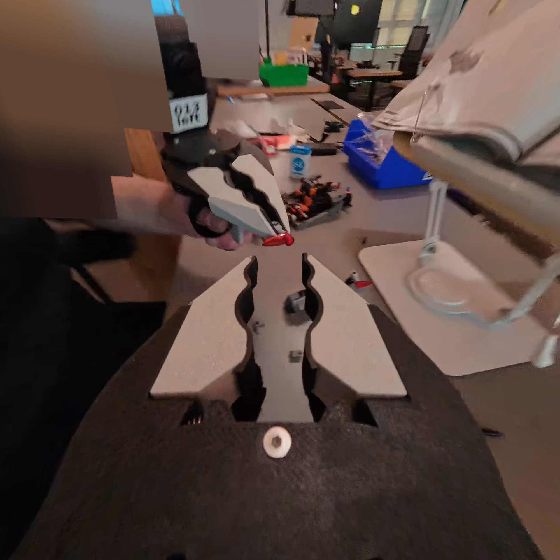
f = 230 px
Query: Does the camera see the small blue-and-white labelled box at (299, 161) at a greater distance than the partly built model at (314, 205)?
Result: yes
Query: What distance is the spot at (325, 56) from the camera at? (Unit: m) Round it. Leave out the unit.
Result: 3.51
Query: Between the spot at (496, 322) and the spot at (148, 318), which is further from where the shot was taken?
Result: spot at (148, 318)
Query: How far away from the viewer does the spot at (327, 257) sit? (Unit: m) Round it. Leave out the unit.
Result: 0.40
